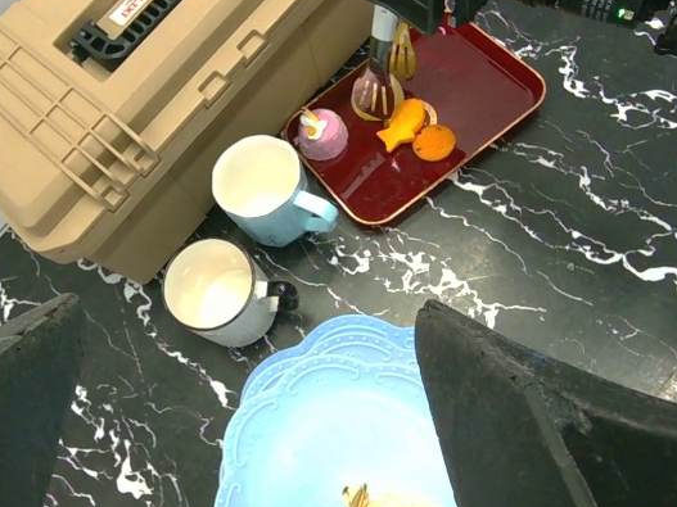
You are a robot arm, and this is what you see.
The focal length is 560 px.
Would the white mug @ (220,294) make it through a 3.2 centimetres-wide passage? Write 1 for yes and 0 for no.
0

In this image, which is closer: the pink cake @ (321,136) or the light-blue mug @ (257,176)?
light-blue mug

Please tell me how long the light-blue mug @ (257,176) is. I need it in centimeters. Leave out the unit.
10.8

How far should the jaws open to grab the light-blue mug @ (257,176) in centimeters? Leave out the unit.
7.6

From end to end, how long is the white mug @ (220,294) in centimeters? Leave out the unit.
11.4

